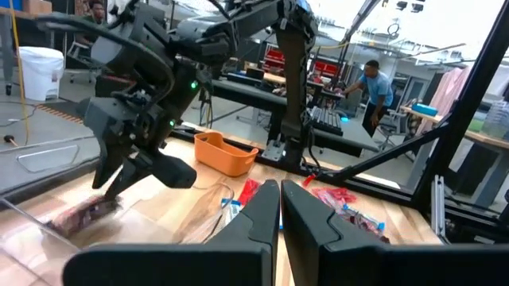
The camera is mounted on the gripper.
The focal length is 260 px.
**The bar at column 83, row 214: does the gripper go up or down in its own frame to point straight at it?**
down

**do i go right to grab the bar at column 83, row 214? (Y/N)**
N

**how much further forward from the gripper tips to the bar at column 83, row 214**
0.192 m

